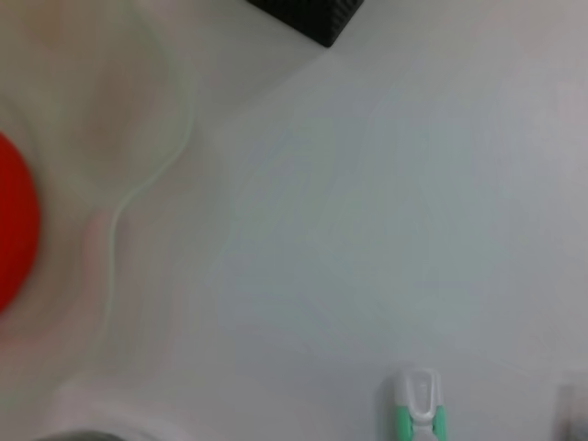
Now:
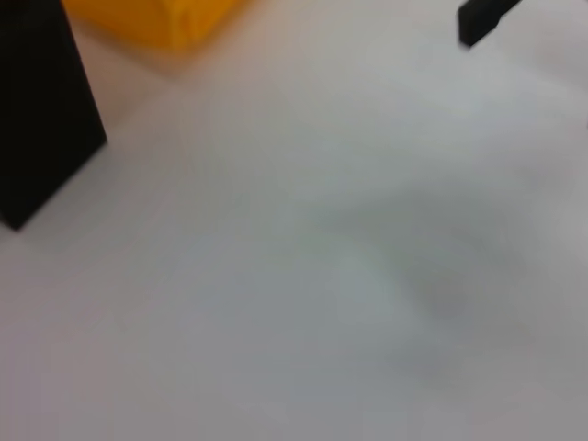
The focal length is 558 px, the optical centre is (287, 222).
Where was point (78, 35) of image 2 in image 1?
out of view
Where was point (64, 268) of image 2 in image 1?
[394, 96]
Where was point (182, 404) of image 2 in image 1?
[567, 261]
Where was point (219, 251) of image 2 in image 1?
[582, 75]
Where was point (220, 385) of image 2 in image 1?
out of view
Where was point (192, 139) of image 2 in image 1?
out of view
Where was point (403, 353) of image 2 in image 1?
out of view
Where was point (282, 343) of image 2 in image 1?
out of view
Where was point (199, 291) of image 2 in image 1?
[566, 126]
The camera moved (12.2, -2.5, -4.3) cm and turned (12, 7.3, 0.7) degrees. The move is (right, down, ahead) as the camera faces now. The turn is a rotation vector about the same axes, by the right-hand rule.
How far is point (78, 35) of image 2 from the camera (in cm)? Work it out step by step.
Match in image 1: out of view, so can't triangulate
Estimated depth ≈ 35.0 cm
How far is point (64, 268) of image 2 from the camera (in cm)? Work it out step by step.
Match in image 1: (394, 96)
Lens distortion: small
Corrected for the turn = (394, 96) rotated by (-12, -7.3, -0.7) degrees = (319, 215)
Disparity in x = 319 − 64 = 255 px
Pixels from centre = 319 − 287 = 32 px
Depth = (focal length × move right − pixels from centre × move ahead) / disparity = (558 × 12.2 − 32 × (-4.3)) / 255 = (6807.6 − (-137.6)) / 255 = 6945.2 / 255 = 27.2 cm
